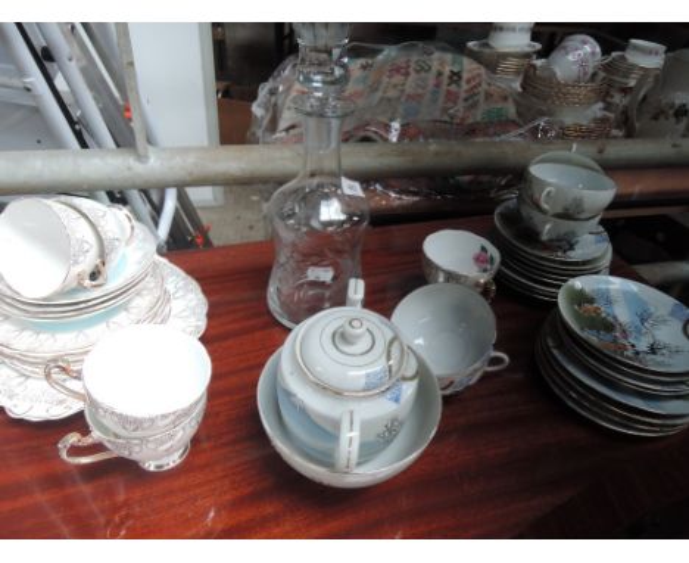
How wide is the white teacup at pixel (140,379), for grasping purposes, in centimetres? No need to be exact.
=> 8
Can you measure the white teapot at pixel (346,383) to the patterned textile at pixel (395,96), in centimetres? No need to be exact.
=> 57
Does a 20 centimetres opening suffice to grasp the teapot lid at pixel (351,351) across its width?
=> Yes
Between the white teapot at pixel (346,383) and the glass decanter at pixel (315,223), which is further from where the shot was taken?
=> glass decanter
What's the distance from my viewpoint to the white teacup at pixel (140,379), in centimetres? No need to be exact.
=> 52
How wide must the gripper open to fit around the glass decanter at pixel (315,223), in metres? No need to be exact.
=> 0.09
